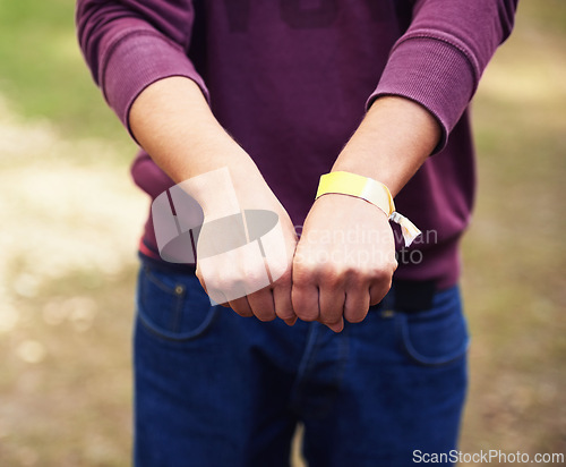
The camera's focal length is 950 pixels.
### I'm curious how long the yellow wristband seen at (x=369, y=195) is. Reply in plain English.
I make the yellow wristband seen at (x=369, y=195) about 9.7 centimetres.

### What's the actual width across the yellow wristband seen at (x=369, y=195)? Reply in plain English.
My estimate is 1.9 centimetres.

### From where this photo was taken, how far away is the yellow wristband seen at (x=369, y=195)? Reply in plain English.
I'd say 83.5 centimetres.

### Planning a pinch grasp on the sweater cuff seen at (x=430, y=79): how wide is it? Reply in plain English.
I'd put it at 8.4 centimetres.

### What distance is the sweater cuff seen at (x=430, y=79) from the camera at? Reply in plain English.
86.4 centimetres, roughly.

